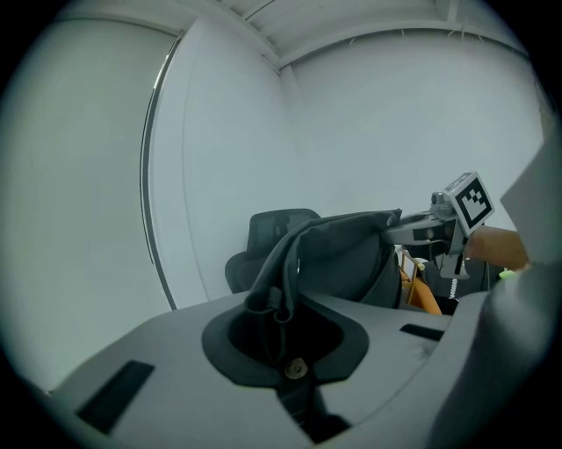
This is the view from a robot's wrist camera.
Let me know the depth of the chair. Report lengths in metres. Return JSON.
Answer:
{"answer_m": 0.575}
